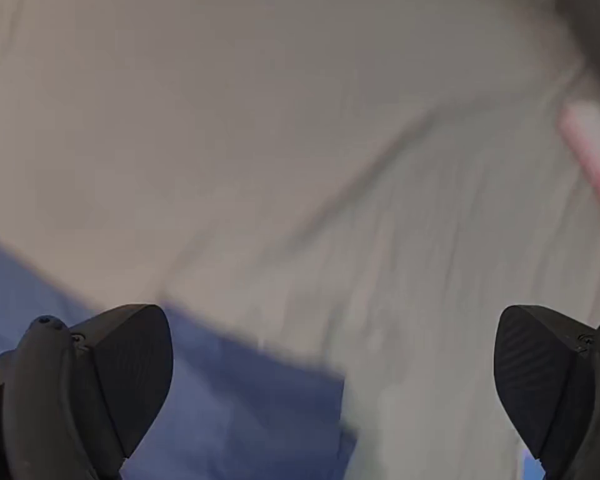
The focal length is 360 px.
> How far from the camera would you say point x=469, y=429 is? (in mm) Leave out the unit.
309
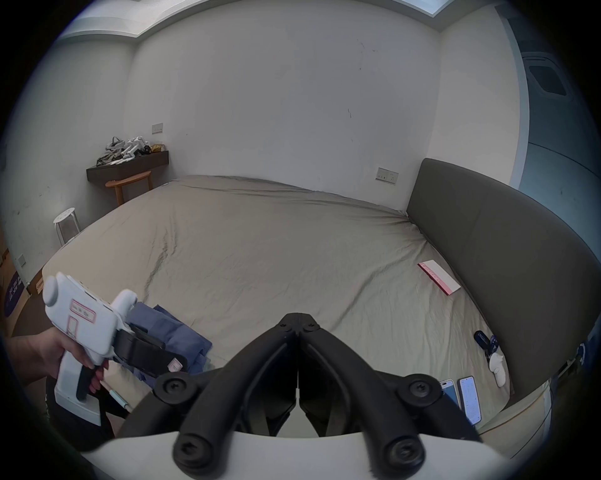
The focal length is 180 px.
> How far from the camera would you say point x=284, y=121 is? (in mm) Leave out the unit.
1123
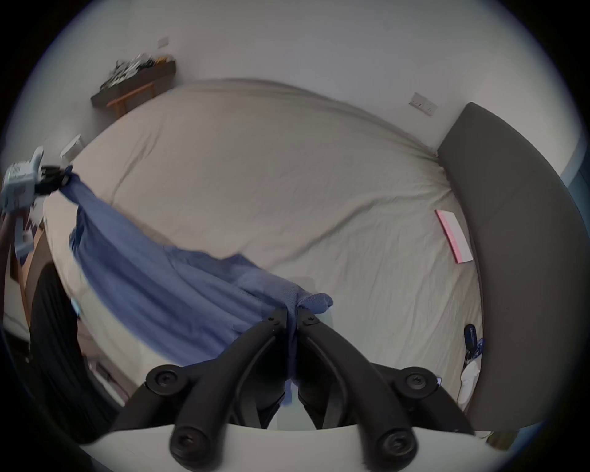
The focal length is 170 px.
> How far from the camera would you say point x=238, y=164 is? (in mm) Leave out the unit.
424
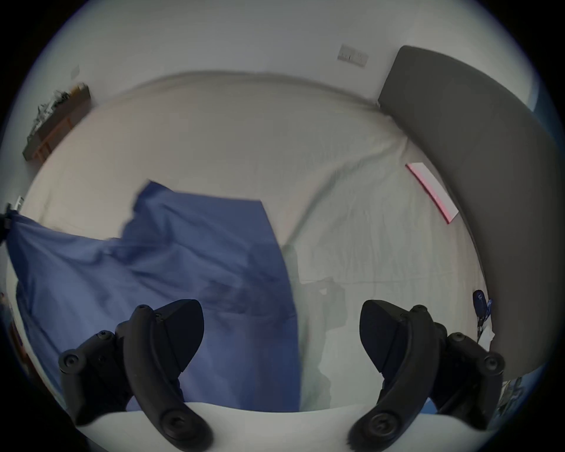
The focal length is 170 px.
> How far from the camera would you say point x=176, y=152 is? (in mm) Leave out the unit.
258
